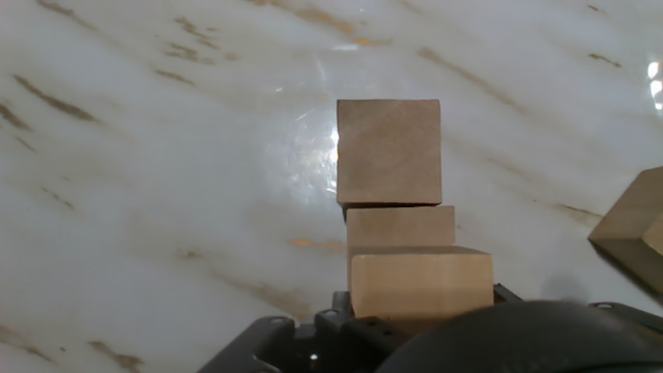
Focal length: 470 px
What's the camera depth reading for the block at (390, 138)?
Roughly 25.9 cm from the viewpoint.

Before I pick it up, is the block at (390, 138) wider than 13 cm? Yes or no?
no

